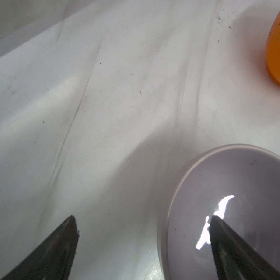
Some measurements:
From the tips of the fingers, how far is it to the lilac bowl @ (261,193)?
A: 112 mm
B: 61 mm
A
